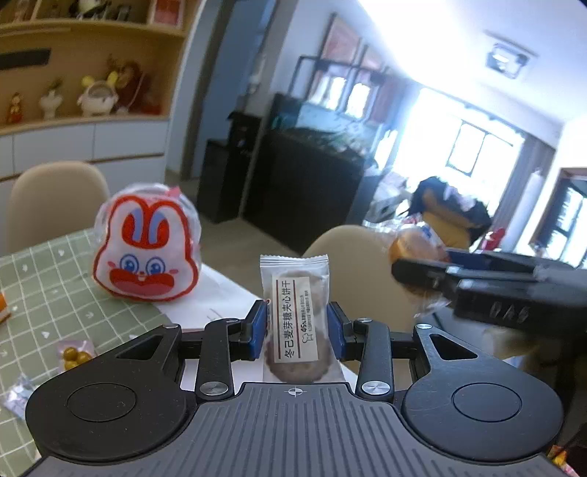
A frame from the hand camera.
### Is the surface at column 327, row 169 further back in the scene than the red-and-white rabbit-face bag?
yes

